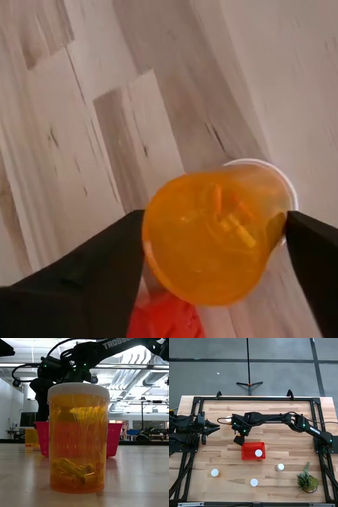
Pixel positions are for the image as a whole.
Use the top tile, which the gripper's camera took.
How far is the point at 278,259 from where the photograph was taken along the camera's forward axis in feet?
0.458

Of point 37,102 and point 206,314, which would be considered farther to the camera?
point 37,102

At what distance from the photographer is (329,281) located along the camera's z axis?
77mm

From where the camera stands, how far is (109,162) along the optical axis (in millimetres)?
182

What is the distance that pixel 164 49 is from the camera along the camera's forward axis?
16.2 centimetres

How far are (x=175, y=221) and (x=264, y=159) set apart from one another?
0.069m

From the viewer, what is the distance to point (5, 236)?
227 millimetres

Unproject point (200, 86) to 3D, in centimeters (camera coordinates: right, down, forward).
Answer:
(1.6, -4.2, 15.4)

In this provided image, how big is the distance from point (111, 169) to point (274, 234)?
11.3 centimetres

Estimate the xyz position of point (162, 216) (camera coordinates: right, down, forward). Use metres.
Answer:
(-0.002, 0.014, 0.093)

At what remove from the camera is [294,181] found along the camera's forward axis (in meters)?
0.135

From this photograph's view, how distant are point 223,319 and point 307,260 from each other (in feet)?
0.273

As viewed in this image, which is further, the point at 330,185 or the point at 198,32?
the point at 198,32

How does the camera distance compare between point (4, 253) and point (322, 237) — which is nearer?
point (322, 237)

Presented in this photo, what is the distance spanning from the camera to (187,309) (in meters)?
0.150

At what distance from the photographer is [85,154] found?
190 mm

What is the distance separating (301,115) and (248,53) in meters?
0.039
